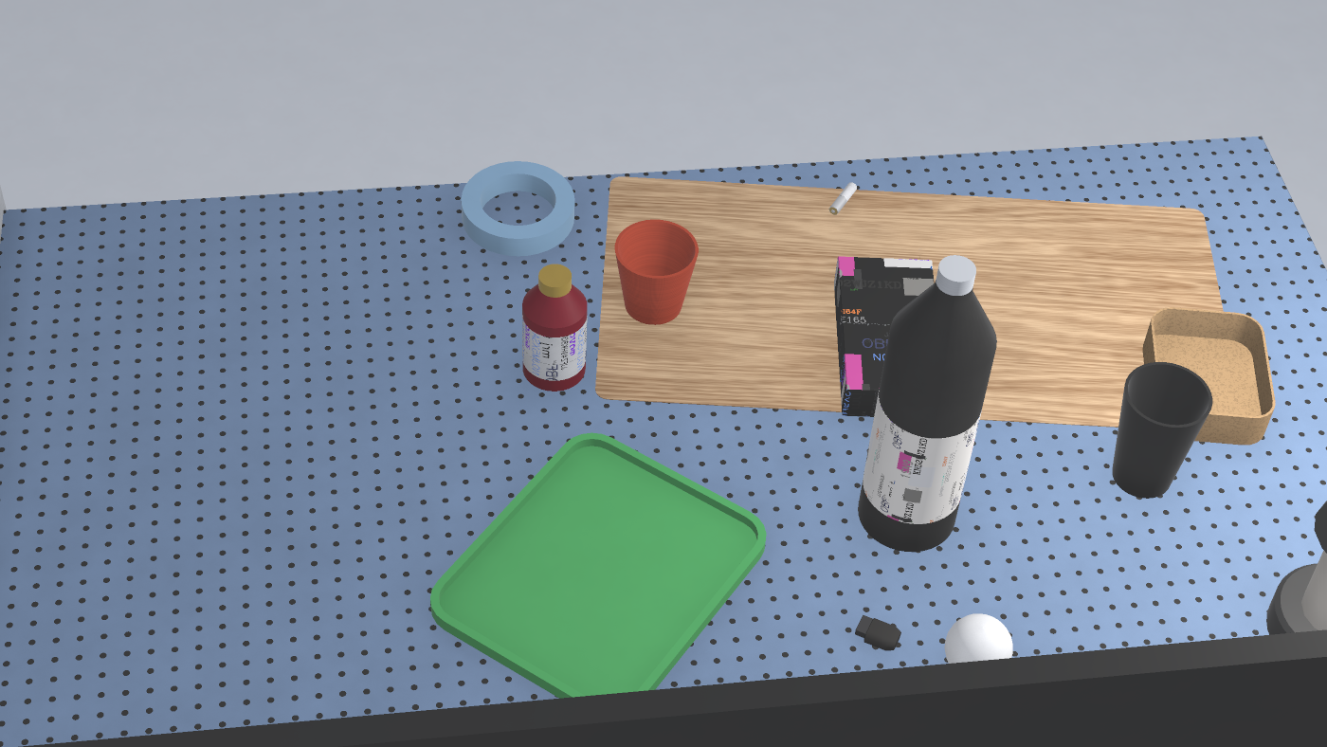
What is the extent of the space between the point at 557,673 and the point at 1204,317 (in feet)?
2.42

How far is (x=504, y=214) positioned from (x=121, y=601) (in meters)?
0.58

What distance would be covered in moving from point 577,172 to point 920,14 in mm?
731

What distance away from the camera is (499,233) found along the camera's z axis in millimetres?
2107

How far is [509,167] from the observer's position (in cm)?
217.2

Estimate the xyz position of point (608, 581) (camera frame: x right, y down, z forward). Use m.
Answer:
(-0.048, 0.180, 1.852)

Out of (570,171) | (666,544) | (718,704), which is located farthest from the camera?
(570,171)

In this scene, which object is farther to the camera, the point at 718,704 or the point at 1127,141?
the point at 1127,141

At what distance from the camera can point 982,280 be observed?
6.977 feet

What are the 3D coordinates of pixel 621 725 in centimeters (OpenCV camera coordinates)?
(-2.5, 21.3, 129.1)

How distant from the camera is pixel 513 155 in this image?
3.43 m

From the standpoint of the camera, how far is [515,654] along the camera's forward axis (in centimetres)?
178.5

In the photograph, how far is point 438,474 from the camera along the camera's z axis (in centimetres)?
192.8

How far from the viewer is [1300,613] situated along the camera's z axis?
1824 mm

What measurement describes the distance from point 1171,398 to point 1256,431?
0.364ft

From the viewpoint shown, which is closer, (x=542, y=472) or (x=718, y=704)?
(x=718, y=704)

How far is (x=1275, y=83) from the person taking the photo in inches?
143.45
